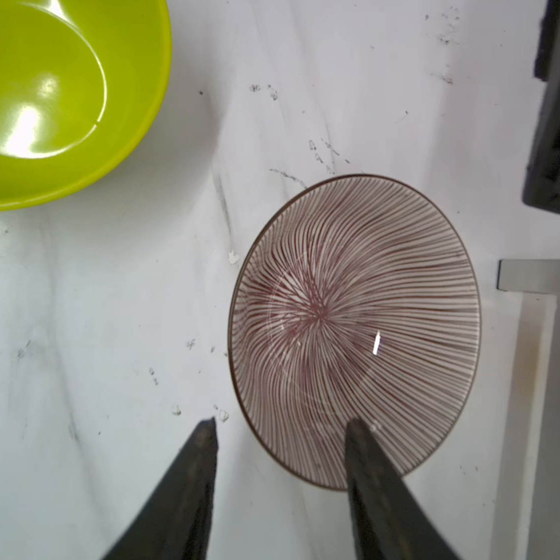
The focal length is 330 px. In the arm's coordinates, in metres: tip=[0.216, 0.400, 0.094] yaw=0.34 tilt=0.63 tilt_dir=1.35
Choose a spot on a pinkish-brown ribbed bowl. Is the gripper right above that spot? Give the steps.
Pinkish-brown ribbed bowl: at (355, 328)
Going straight down, the gripper lands at: (248, 405)
Gap right in the image: about 0.071 m
Gap up in the image: about 0.015 m
Image right, in the arm's axes = (cos(yaw), sin(yaw)) = (cos(0.34), sin(0.34)) = (0.943, 0.333)
Image up, in the arm's axes = (-sin(yaw), cos(yaw)) = (-0.333, 0.943)
Move = gap right * image right + gap up * image up = 0.071 * (0.943, 0.333) + 0.015 * (-0.333, 0.943) = (0.062, 0.038) m
Goal = tip + move = (0.216, 0.400) + (0.062, 0.038) = (0.278, 0.438) m
Length of the move = sqrt(0.062^2 + 0.038^2) = 0.073 m
Lined up (within 0.02 m)? 0.073 >= 0.02, so no
